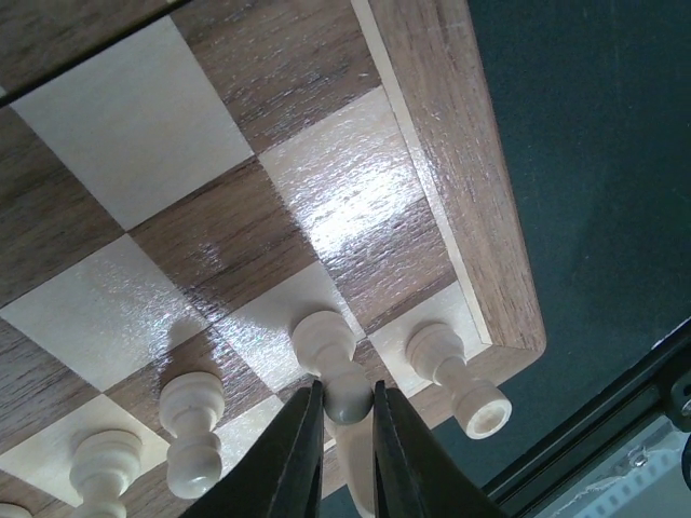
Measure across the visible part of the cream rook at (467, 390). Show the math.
Physical span ~ 3.3 cm
Edges: (418, 330), (498, 428)
Span in the image = sqrt((498 - 418)**2 + (428 - 330)**2) = 127 px
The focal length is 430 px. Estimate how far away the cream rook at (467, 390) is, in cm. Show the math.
Distance from the camera = focal length * physical span / span in the image = 430 * 3.3 / 127 = 11.2 cm
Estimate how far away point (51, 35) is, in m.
0.068
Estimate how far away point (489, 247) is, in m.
0.120
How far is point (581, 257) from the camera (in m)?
0.172
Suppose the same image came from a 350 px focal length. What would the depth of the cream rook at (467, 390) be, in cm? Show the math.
Distance from the camera = focal length * physical span / span in the image = 350 * 3.3 / 127 = 9.1 cm
